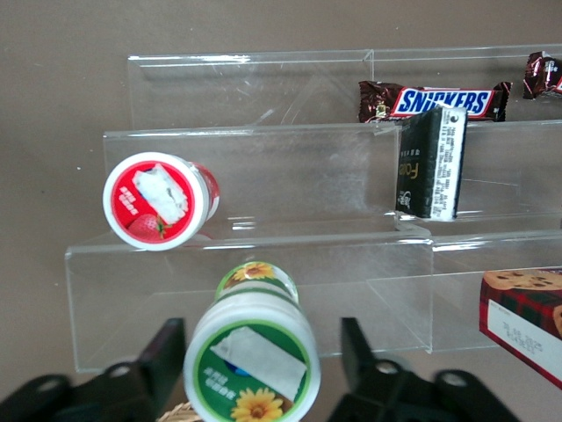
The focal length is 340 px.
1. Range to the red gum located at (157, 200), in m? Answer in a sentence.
The red gum located at (157, 200) is at a depth of 0.183 metres.
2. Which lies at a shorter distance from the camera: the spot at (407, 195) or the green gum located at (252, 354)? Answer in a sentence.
Comparing the spot at (407, 195) and the green gum located at (252, 354), the smaller distance from the camera belongs to the green gum located at (252, 354).
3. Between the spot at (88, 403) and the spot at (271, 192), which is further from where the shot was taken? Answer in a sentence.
Checking the spot at (271, 192) against the spot at (88, 403), the farther from the camera turns out to be the spot at (271, 192).
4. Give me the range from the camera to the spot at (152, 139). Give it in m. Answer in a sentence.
From the lens, the spot at (152, 139) is about 0.263 metres away.
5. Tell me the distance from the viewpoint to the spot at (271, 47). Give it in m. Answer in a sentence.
From the lens, the spot at (271, 47) is about 0.345 metres away.
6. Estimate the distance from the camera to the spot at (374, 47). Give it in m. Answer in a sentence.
The photo places the spot at (374, 47) at a depth of 0.352 metres.
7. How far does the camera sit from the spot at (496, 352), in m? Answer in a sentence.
Seen from the camera, the spot at (496, 352) lies at a depth of 0.387 metres.
